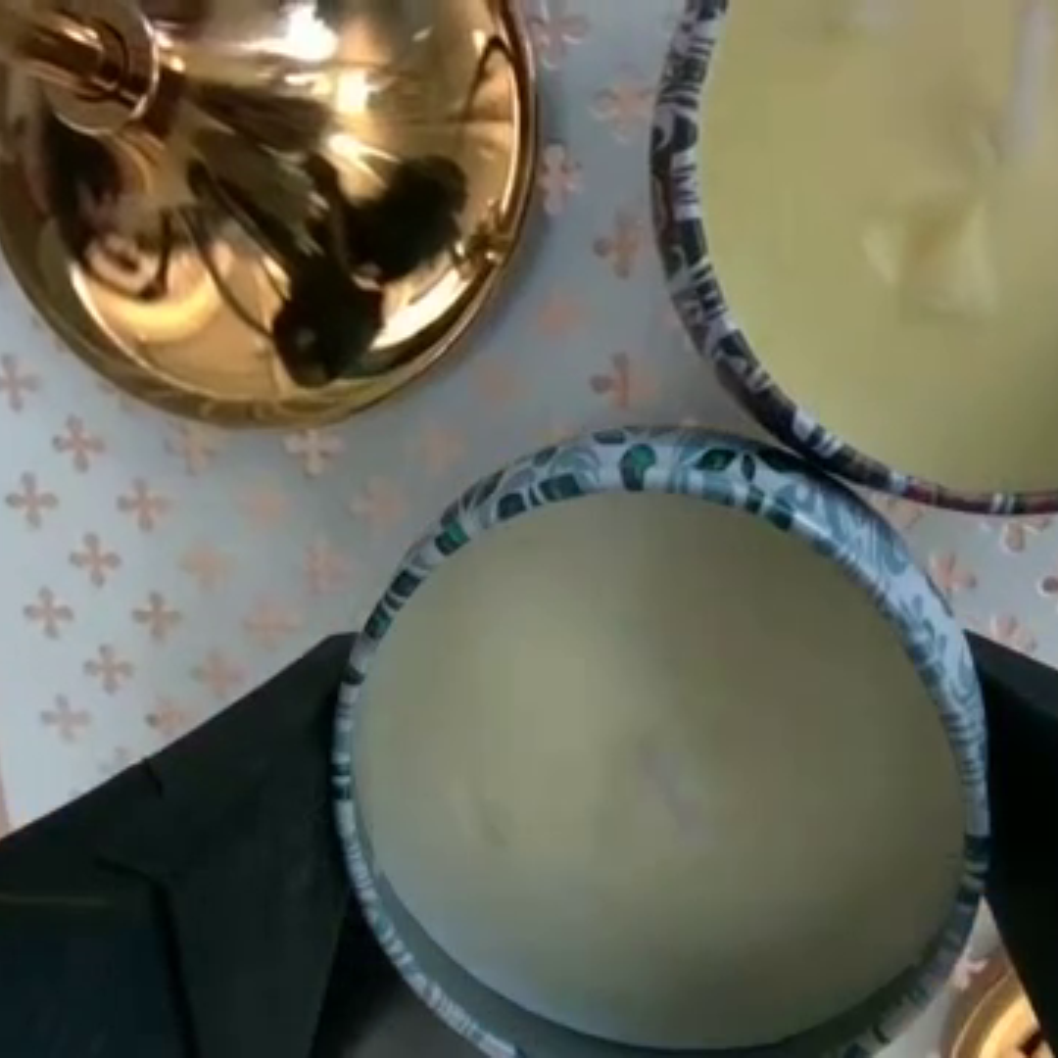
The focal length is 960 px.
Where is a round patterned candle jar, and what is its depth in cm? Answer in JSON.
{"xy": [665, 812], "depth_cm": 8.8}
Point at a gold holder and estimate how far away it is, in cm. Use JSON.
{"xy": [254, 157], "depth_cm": 10.0}
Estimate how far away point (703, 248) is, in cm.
7.9
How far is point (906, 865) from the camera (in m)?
0.08
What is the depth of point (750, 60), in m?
0.08
